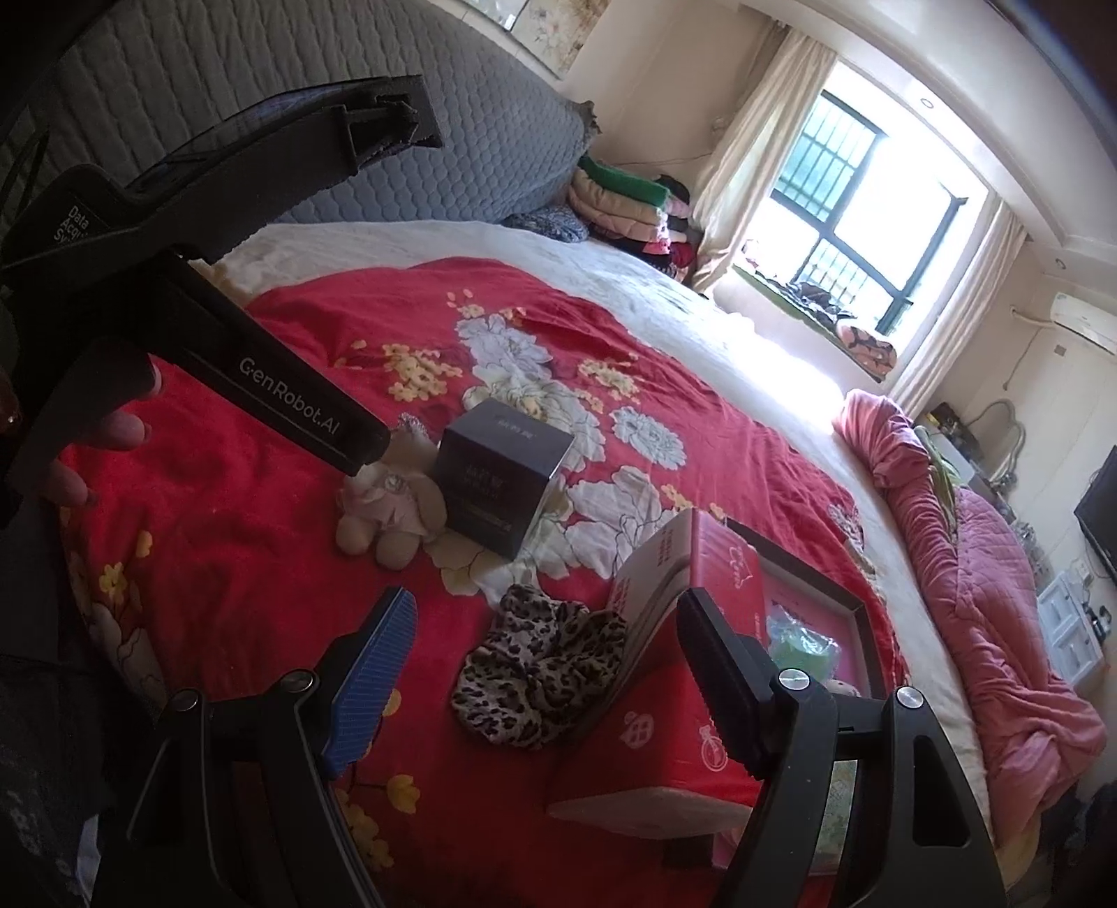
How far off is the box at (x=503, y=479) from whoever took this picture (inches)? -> Estimated at 10.5 in.
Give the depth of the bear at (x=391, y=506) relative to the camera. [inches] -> That's 9.8 in.
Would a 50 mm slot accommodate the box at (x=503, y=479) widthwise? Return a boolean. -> false
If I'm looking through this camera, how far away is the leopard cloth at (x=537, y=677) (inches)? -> It's about 8.0 in away.
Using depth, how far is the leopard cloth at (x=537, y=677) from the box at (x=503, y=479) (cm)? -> 12.1 cm
